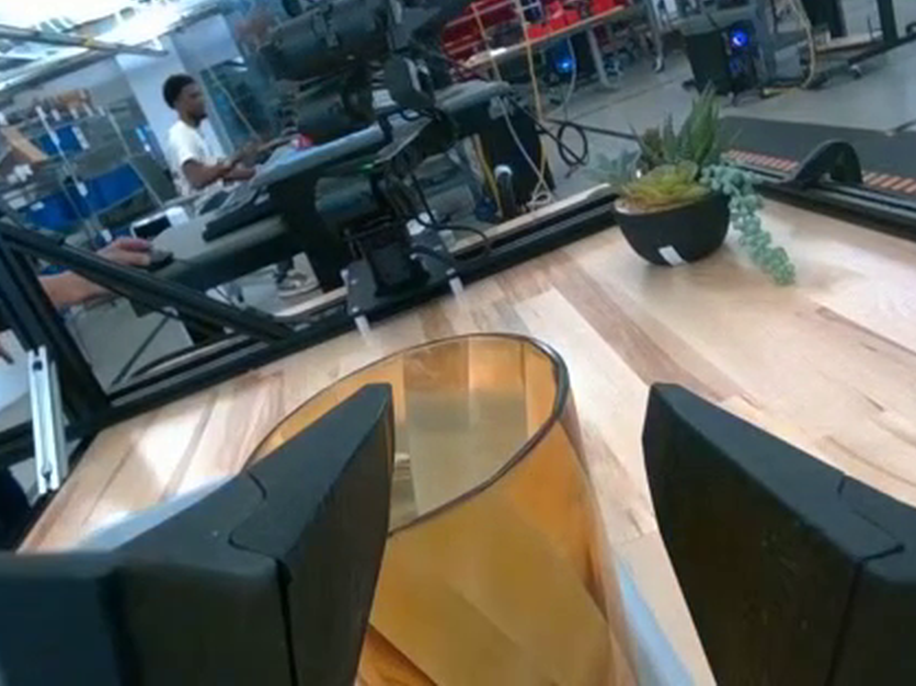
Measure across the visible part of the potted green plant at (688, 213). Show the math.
Physical size ≈ 11.3 cm
Opposite edges: (626, 242), (752, 185)
Size in pixels = √((752 - 626)² + (242 - 185)²) = 138 px
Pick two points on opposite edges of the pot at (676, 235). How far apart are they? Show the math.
Physical size ≈ 8.6 cm
Opposite edges: (626, 238), (728, 224)
Size in pixels = √((728 - 626)² + (238 - 224)²) = 103 px
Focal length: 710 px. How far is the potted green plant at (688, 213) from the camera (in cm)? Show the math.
Depth = focal length · physical size / size in pixels = 710 · 11.3 / 138 = 58.1 cm
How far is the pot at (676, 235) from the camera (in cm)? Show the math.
Depth = focal length · physical size / size in pixels = 710 · 8.6 / 103 = 59.3 cm
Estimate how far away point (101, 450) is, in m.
0.70
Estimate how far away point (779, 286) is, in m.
0.52
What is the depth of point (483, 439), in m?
0.20
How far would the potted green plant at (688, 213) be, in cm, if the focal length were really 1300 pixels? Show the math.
Depth = focal length · physical size / size in pixels = 1300 · 11.3 / 138 = 106.4 cm
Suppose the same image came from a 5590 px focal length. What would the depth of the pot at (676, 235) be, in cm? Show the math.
Depth = focal length · physical size / size in pixels = 5590 · 8.6 / 103 = 466.7 cm
